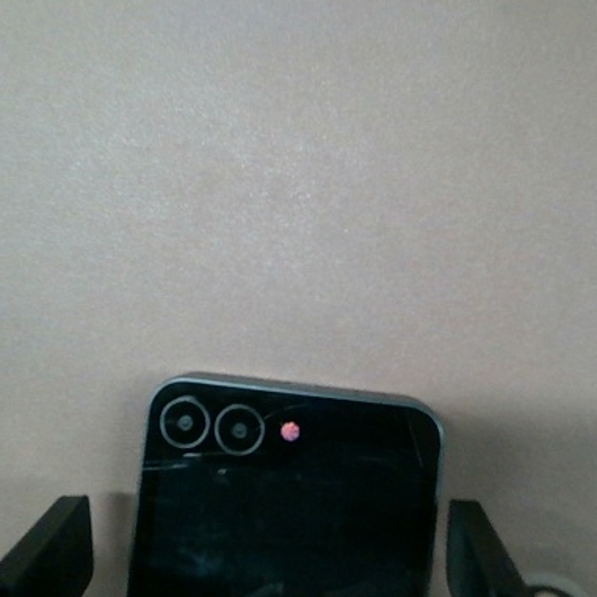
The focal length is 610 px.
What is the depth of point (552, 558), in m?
0.15
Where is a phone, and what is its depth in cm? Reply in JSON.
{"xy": [282, 550], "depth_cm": 14.5}
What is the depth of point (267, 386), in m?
0.15
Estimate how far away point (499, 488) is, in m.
0.16
